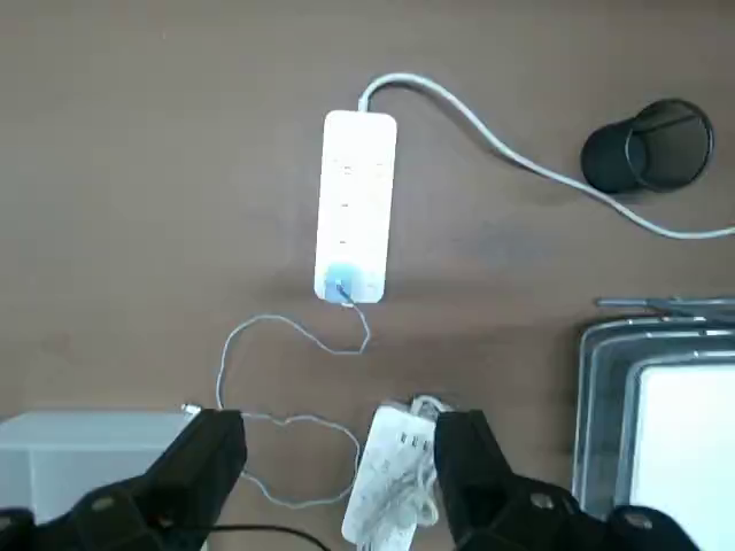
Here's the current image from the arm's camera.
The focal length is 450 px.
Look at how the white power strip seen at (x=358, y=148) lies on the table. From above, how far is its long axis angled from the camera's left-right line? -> 85 degrees
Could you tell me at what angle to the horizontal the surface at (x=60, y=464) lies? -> 0 degrees
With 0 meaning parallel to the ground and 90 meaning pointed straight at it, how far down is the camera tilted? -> 82 degrees
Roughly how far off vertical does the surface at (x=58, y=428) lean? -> 6 degrees
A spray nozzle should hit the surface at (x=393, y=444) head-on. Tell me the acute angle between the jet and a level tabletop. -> 81 degrees
